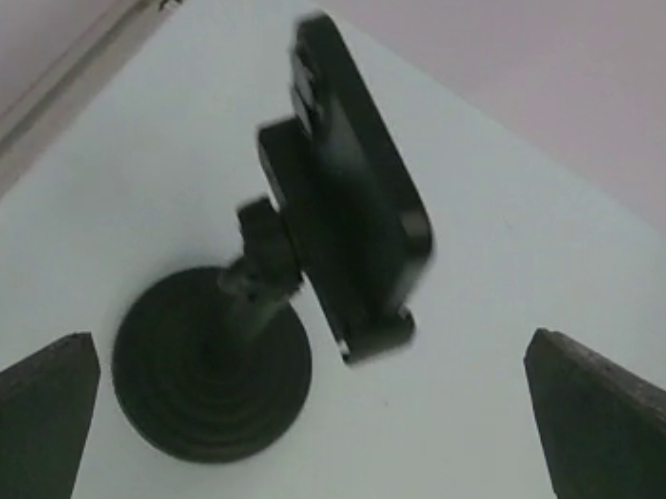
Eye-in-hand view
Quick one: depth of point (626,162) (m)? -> Roughly 0.537 m
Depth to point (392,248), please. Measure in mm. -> Roughly 185 mm
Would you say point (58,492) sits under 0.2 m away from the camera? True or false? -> True
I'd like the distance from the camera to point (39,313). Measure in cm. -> Roughly 40.5 cm
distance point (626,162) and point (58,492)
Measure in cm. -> Roughly 49.5 cm
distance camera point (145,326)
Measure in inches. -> Roughly 16.0 in
